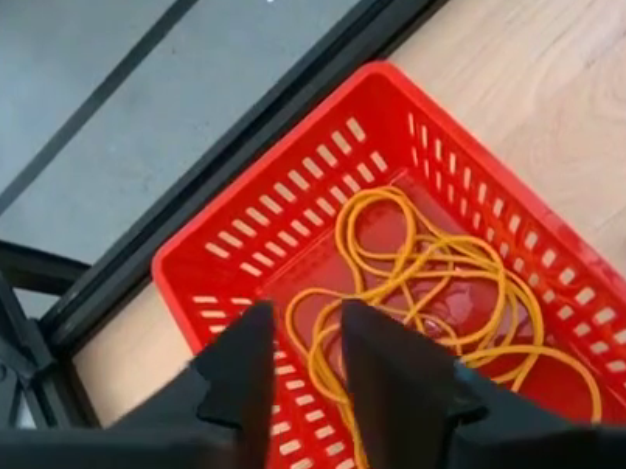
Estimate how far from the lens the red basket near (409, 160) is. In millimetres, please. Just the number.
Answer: 207
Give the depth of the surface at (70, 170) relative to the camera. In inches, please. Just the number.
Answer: 57.2
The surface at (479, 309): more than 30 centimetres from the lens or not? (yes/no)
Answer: No
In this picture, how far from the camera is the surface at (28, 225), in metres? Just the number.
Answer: 1.460
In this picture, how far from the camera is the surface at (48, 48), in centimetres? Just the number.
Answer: 165.4
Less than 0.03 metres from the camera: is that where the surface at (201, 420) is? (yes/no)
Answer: No
